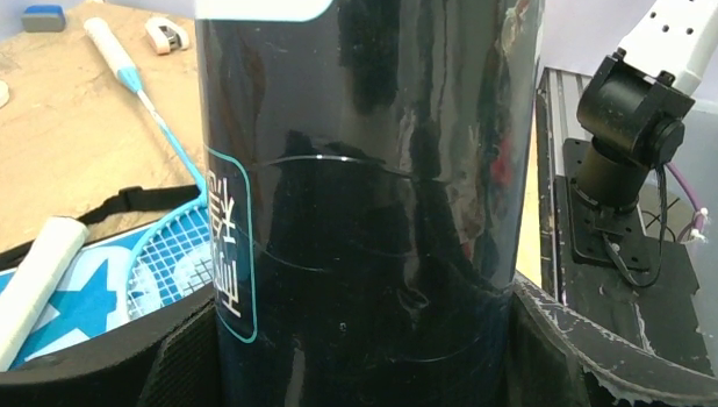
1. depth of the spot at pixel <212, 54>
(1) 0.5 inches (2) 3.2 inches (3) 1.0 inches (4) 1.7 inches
(2) 3.2 inches
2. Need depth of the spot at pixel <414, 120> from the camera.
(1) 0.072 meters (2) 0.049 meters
(1) 0.072 meters
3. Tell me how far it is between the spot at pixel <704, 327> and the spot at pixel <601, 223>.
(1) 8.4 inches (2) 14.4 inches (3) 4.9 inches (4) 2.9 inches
(3) 4.9 inches
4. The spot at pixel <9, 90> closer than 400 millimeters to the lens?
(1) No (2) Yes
(1) No
